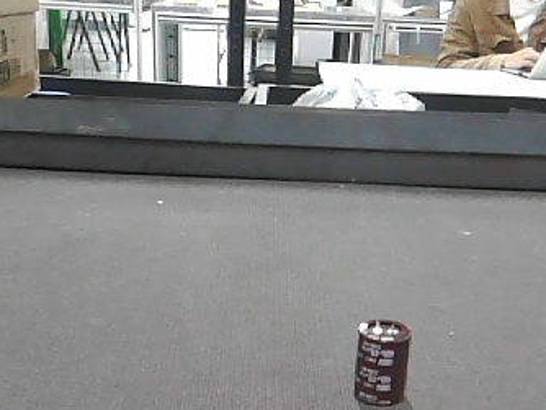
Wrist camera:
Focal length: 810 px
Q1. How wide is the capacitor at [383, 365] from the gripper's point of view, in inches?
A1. 1.1 inches

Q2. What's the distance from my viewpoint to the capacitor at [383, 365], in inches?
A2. 17.7 inches

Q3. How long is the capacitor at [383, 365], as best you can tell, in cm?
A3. 4.8 centimeters

